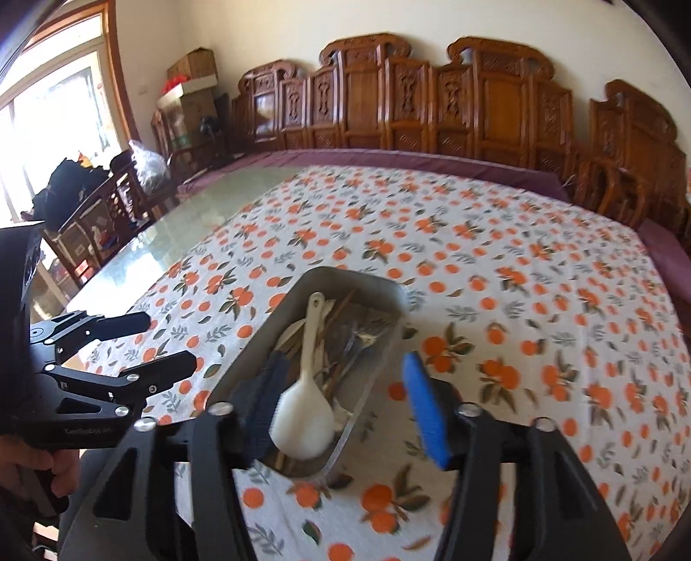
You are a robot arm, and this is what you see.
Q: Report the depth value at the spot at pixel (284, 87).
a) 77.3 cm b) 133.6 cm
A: b) 133.6 cm
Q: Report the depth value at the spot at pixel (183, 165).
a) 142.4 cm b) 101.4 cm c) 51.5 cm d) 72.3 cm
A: a) 142.4 cm
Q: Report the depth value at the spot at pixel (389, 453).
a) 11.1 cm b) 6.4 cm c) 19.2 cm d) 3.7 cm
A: c) 19.2 cm
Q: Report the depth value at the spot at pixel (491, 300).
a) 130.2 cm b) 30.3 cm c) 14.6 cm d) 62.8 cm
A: b) 30.3 cm
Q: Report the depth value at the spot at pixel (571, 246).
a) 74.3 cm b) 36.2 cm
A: b) 36.2 cm
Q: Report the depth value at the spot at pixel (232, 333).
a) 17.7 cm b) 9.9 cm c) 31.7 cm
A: c) 31.7 cm
